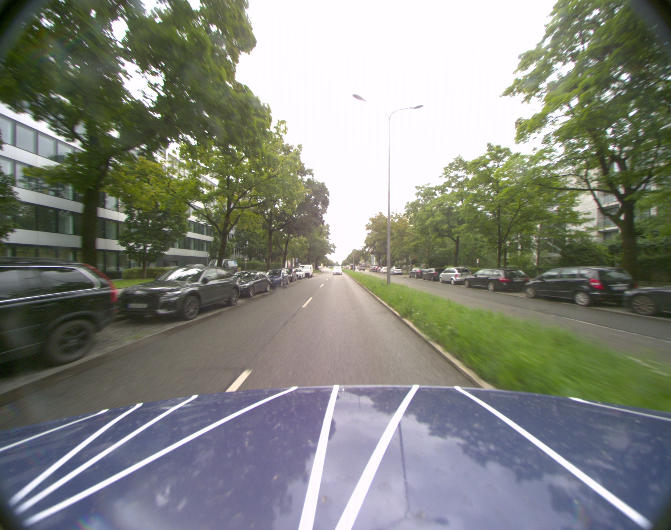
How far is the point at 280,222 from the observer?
82.0ft

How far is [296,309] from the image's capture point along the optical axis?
9309mm

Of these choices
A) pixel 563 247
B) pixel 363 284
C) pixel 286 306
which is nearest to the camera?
pixel 286 306

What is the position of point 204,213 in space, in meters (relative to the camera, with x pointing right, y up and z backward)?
(-7.71, 3.13, -13.74)

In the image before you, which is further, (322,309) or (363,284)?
(363,284)

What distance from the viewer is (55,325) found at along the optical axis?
367cm

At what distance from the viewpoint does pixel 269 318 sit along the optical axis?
7.68m

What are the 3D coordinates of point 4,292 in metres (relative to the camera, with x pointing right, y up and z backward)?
(-5.17, -0.39, -3.66)

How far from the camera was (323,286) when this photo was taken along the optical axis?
19648mm

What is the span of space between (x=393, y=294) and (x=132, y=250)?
90.0ft

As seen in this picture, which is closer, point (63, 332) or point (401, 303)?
point (63, 332)

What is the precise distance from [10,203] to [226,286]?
695 inches

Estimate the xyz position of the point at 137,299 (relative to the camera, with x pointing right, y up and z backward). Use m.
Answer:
(-5.36, -0.86, -6.32)

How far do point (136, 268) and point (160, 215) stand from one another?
695 centimetres

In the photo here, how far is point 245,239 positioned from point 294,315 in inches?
1972

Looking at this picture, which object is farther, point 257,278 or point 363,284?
point 363,284

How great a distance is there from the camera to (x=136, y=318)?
6430 millimetres

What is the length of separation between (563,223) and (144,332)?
3197 centimetres

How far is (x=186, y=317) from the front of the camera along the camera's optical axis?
276 inches

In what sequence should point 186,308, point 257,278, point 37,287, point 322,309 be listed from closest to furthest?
point 37,287
point 186,308
point 322,309
point 257,278

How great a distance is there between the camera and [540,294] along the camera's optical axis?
11376 millimetres

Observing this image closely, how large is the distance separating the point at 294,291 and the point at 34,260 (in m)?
25.4

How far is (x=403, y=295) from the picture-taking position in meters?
10.1
